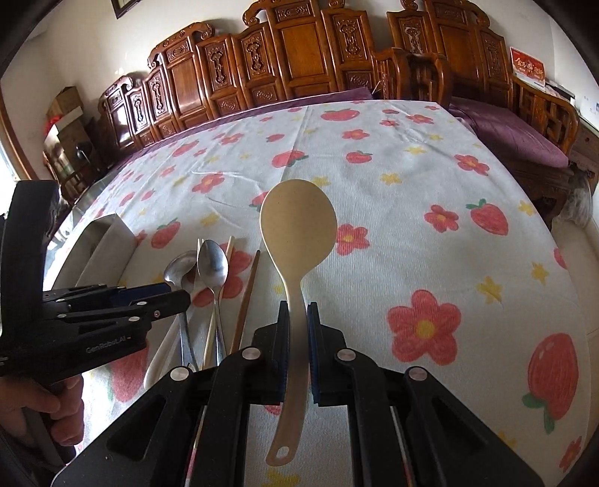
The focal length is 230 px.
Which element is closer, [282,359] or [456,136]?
[282,359]

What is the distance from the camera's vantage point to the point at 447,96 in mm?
423

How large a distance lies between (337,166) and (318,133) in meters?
0.119

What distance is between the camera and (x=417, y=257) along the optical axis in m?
0.168

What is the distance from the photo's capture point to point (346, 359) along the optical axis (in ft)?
0.246

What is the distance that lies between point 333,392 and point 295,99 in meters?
1.175

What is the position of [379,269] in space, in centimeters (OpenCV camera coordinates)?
(6.3, 1.2, 16.9)

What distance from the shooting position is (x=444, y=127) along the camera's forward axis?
0.303 m

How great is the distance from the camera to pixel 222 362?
2.82 inches

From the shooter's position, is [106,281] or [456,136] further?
[456,136]

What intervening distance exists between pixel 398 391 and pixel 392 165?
10.05 inches

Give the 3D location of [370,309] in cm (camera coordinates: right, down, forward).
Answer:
(5.0, 3.9, 15.1)

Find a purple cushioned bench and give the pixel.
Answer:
(524, 142)

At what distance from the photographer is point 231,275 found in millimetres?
197

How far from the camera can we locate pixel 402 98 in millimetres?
477

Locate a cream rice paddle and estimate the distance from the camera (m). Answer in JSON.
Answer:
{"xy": [298, 221], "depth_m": 0.144}

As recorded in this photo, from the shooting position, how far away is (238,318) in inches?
6.66

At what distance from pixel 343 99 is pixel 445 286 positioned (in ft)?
3.003

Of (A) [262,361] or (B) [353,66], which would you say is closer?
(A) [262,361]

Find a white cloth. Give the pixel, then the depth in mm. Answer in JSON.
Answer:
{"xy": [412, 232], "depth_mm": 183}
